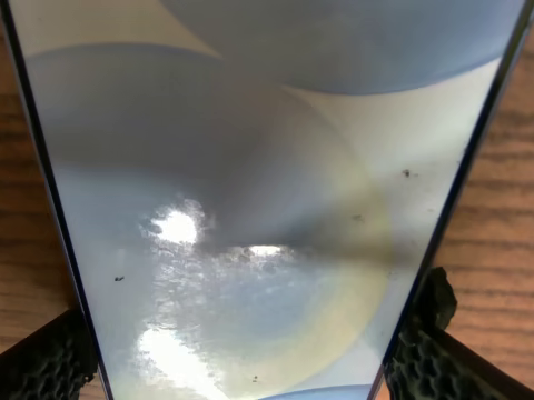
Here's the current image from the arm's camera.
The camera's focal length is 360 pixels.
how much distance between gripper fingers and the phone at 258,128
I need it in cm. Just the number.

5.5

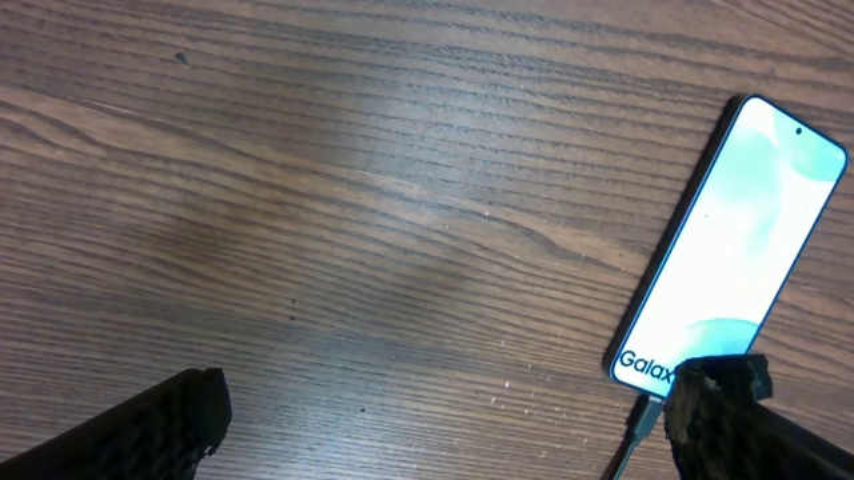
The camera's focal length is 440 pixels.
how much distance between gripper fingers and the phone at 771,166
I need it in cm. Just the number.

22.3

